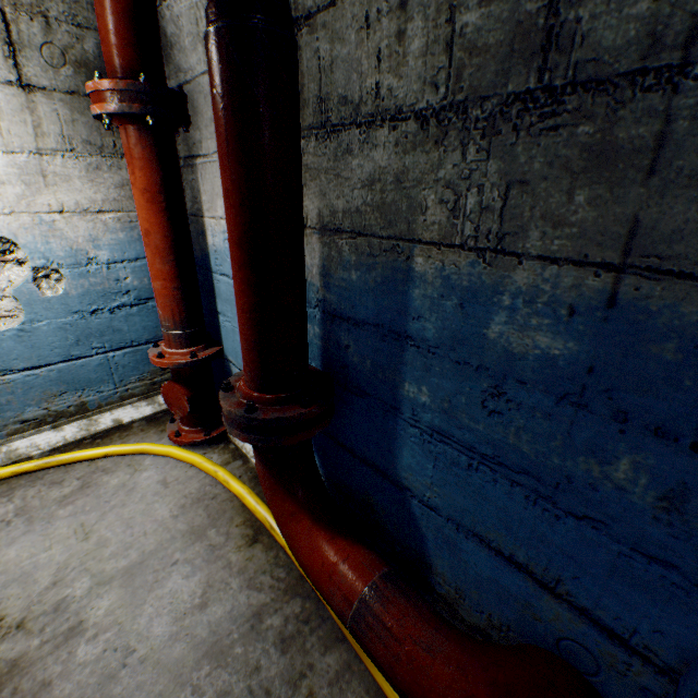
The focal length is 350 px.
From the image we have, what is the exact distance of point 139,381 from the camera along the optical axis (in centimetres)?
287

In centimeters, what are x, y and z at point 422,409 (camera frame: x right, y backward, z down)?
(27, -126, 22)

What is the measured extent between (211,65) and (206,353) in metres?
1.70

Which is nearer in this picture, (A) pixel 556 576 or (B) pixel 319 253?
(A) pixel 556 576

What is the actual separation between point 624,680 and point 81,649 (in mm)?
1954

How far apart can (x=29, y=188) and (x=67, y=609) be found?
7.57 ft

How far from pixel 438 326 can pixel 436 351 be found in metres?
0.09

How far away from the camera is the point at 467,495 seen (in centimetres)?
121

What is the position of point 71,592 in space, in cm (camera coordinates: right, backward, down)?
(-131, -164, 115)

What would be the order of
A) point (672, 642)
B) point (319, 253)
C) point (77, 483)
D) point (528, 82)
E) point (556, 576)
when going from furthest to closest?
1. point (77, 483)
2. point (319, 253)
3. point (556, 576)
4. point (672, 642)
5. point (528, 82)

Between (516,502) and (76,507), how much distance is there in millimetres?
2414

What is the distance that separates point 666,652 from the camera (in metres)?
0.87

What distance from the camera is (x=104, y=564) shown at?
1.77 m

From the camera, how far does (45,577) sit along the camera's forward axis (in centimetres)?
171

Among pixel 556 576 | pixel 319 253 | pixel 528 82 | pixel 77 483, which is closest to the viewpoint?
pixel 528 82

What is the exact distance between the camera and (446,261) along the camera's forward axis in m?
1.03

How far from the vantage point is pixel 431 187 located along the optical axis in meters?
1.01

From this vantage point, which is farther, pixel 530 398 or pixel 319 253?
pixel 319 253

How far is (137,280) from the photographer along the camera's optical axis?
8.69 feet

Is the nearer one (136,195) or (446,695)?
(446,695)

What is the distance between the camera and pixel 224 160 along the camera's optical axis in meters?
1.10

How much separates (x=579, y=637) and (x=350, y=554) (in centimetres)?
78

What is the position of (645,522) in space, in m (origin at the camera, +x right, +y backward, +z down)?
(0.71, -0.83, 0.41)
